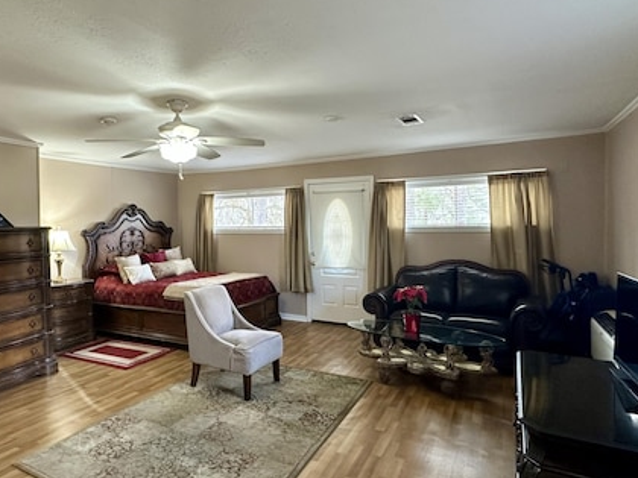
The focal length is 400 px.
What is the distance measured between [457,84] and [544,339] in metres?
2.79

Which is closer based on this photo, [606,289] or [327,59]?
[327,59]

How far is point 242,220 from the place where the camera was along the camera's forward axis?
6.81m

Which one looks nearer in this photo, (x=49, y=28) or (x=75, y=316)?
(x=49, y=28)

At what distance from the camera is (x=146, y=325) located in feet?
16.4

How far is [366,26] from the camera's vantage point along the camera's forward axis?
6.74 feet

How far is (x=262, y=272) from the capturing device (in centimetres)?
665

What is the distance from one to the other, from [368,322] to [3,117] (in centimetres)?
393

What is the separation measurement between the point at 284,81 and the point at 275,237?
13.0 feet

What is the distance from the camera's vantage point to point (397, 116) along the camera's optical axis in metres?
3.81

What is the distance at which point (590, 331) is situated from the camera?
4.31m

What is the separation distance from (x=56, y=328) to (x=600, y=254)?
20.8ft

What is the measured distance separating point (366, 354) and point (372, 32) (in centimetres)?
290

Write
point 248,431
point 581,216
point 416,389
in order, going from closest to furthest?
point 248,431
point 416,389
point 581,216

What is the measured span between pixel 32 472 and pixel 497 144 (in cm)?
549

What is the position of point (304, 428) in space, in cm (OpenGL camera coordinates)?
(-12, -140, -296)

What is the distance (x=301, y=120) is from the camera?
381cm

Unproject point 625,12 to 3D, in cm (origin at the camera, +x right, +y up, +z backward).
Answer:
(144, 108, -209)

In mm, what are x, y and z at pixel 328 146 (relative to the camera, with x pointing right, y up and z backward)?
(96, 1161, -5121)

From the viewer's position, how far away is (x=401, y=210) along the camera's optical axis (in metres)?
5.62

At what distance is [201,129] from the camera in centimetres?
394

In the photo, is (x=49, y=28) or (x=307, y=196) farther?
(x=307, y=196)

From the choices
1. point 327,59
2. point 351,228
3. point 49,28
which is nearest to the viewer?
point 49,28
